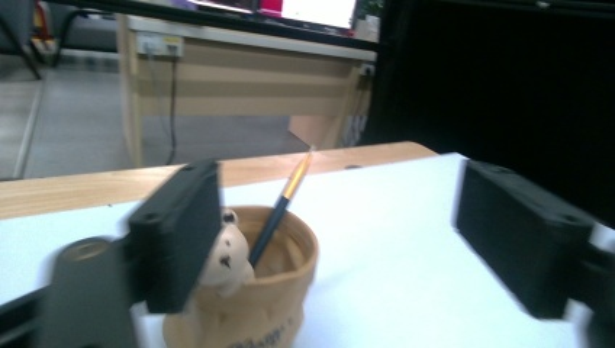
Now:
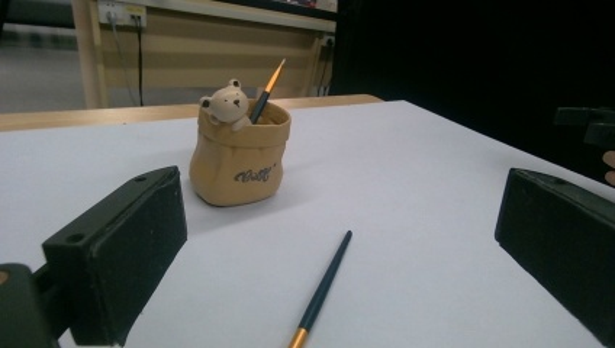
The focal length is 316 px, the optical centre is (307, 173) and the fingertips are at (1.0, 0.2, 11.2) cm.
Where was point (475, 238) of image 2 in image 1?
out of view
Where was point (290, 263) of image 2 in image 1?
out of view
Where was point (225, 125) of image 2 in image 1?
[209, 289]
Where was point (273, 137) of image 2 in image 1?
[287, 291]
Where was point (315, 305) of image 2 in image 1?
out of view
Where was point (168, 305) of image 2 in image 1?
out of view
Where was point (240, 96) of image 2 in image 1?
[232, 246]
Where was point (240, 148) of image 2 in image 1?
[232, 315]
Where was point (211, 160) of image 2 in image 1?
[190, 328]
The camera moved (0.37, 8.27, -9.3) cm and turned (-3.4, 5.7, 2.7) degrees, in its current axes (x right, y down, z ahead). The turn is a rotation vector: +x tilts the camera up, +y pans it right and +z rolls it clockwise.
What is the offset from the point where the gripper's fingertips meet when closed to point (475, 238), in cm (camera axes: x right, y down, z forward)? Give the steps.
Same point in image 1: out of view, so can't triangulate
Estimated depth ≈ 31.1 cm
Right of the camera ≈ 16.7 cm
Down from the camera ≈ 6.4 cm
From the fingertips = (right, down, depth) - fingertips = (16.7, 6.4, 31.1) - (1.0, 0.2, 11.2) = (15.7, 6.2, 19.9) cm
If I closed now, would that point be between the fingertips? no
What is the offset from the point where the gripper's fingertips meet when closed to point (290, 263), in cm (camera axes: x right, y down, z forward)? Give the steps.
Same point in image 1: out of view, so can't triangulate
Estimated depth ≈ 23.3 cm
Right of the camera = (x - centre x) * depth / focal length = (290 - 307) * 23.3 / 316 = -1.3 cm
Down from the camera = (y - centre y) * depth / focal length = (263 - 173) * 23.3 / 316 = 6.6 cm
From the fingertips = (right, down, depth) - fingertips = (-1.3, 6.6, 23.3) - (1.0, 0.2, 11.2) = (-2.3, 6.4, 12.1) cm
If I closed now, would that point be between the fingertips? no
